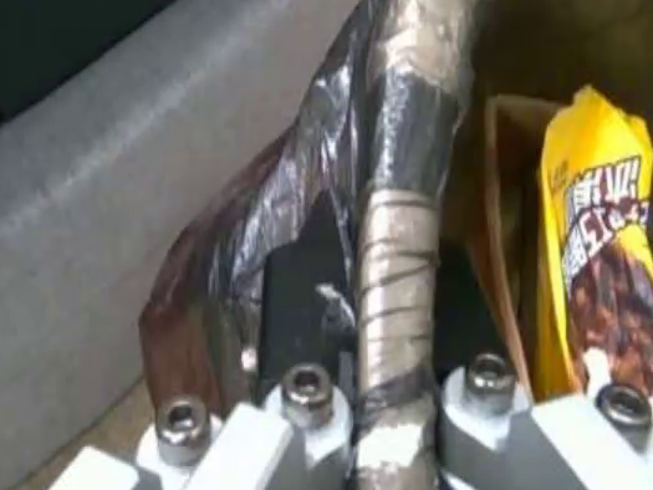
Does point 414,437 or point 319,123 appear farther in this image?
point 319,123

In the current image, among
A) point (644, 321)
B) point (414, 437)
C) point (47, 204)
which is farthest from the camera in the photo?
point (47, 204)

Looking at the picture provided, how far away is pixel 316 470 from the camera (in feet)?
0.297

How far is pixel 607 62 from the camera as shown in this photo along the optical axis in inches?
8.91

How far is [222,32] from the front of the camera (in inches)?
13.09

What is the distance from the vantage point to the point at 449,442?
96mm

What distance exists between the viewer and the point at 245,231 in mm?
151

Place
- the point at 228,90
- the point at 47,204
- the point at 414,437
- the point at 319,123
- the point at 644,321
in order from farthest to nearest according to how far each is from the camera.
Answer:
1. the point at 228,90
2. the point at 47,204
3. the point at 644,321
4. the point at 319,123
5. the point at 414,437

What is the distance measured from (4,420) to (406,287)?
0.310 metres

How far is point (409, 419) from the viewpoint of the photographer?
0.310ft

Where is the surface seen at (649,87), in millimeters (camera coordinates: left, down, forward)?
(-119, -44, 231)

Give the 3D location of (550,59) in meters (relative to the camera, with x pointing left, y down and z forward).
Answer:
(-0.080, -0.050, 0.222)

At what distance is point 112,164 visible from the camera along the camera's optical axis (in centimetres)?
29.5

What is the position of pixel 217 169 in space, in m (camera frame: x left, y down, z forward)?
(0.070, -0.036, 0.380)

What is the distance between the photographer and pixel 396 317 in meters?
0.097

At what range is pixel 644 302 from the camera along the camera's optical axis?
216 mm

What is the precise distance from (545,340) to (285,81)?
252 millimetres

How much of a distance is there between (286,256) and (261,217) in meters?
0.028

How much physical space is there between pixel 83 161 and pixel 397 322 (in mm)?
227

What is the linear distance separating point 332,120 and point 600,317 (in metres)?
0.127

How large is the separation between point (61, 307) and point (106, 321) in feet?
0.137

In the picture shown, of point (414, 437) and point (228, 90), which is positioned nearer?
point (414, 437)

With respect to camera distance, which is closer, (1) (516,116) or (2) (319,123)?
(2) (319,123)
